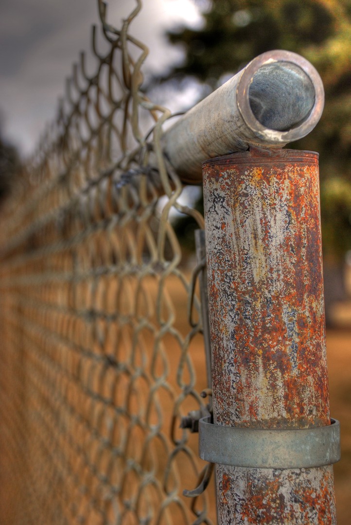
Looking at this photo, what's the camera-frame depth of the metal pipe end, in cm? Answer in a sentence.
The metal pipe end sits about 42.1 cm away.
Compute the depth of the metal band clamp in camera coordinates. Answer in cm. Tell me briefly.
About 41.4 cm.
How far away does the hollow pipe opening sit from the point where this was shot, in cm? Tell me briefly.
42.1 cm, roughly.
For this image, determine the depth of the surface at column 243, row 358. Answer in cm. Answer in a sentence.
It's 42.1 cm away.
